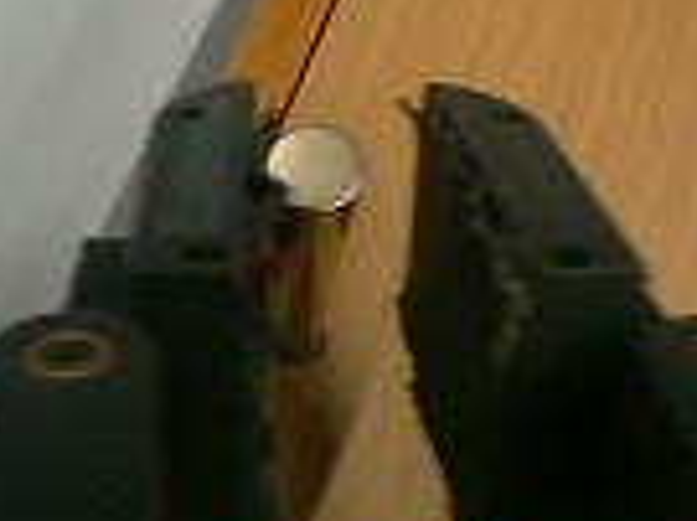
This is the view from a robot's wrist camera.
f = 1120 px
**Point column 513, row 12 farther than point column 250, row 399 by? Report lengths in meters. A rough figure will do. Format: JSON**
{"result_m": 0.06}

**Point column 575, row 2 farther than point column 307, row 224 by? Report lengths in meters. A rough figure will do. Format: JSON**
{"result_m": 0.05}

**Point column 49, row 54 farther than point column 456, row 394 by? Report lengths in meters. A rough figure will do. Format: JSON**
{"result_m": 0.07}

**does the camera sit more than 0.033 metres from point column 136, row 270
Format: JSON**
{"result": true}

